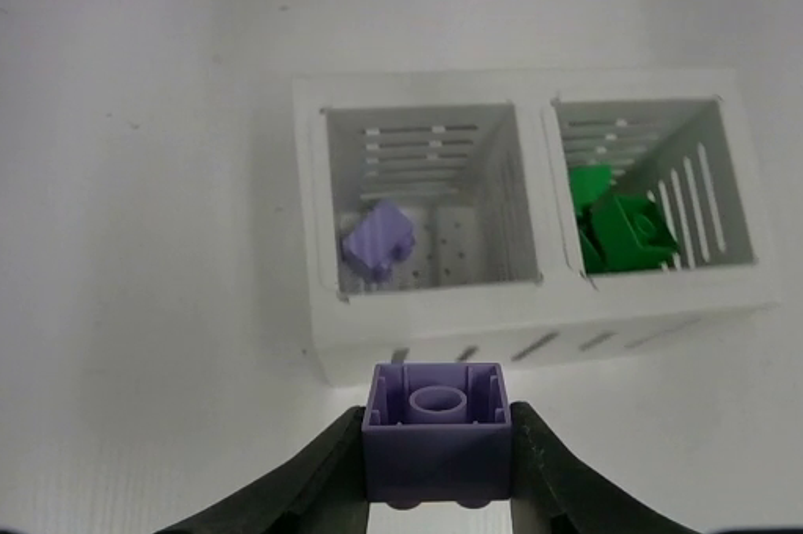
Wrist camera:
Switching sharp focus from the lavender brick at (377, 244) to the purple brick at (437, 426), should the focus distance move farther or nearer?
Answer: Nearer
If depth keying removed only the more distant of the lavender brick at (377, 244) and the purple brick at (437, 426), would the purple brick at (437, 426) disappear from the picture?
Answer: No
